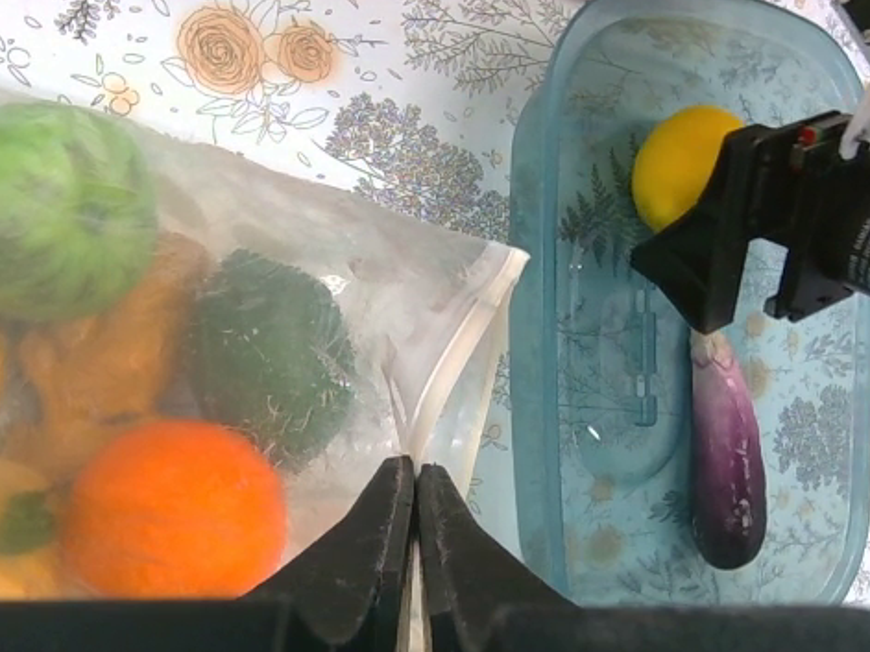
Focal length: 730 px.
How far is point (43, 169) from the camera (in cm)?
25.0
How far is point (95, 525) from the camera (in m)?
0.228
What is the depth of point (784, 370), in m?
0.529
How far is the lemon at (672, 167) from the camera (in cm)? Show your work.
Physical size: about 7.3 cm
Opposite edges: (643, 218), (710, 105)
Size in pixels = sqrt((710 - 643)^2 + (218 - 105)^2) = 131 px
Depth = focal length * physical size / size in pixels = 730 * 7.3 / 131 = 40.7 cm
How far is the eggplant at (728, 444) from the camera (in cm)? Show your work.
Physical size: about 14.4 cm
Opposite edges: (728, 344), (728, 567)
Size in pixels = 567 - 344 = 223 px
Depth = focal length * physical size / size in pixels = 730 * 14.4 / 223 = 47.1 cm
